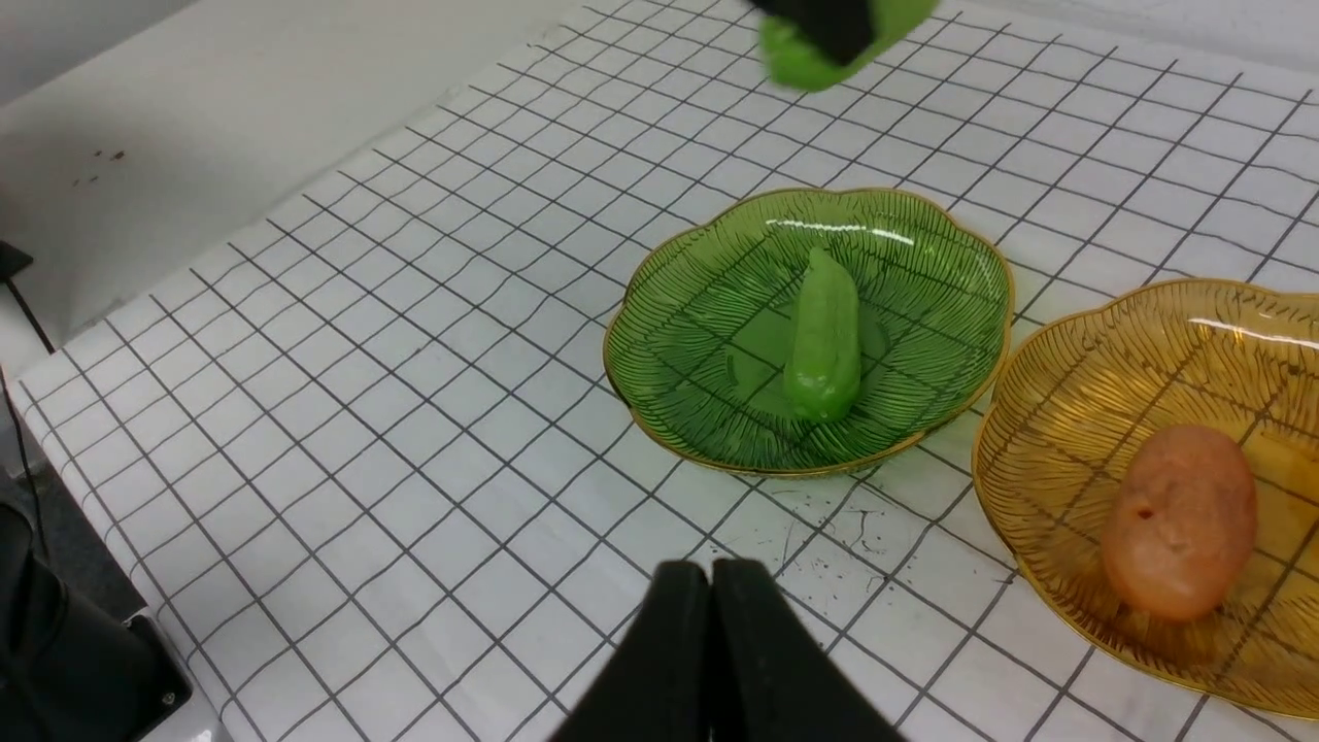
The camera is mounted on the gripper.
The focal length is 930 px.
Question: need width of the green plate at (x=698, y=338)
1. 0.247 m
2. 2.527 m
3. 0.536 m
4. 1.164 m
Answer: 1.

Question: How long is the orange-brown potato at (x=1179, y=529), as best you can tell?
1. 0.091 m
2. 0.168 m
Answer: 1.

